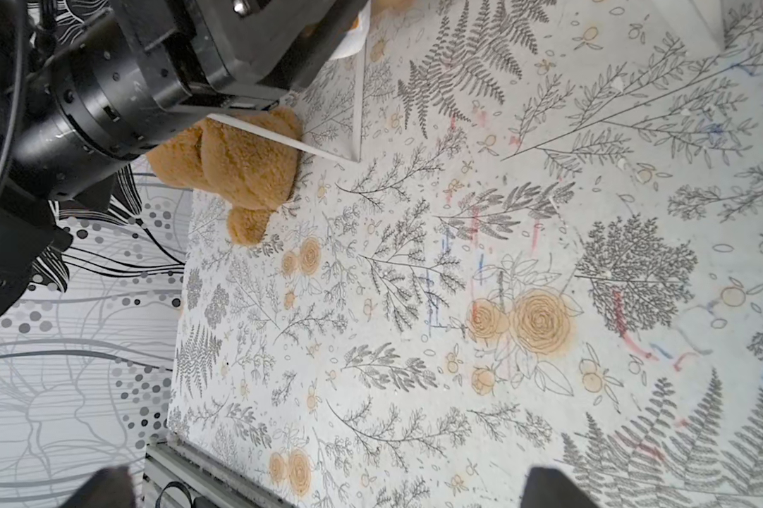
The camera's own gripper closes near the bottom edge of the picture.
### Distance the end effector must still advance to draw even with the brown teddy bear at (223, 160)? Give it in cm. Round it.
42

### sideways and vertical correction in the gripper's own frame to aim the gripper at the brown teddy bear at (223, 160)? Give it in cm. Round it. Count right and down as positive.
(-11, 8)

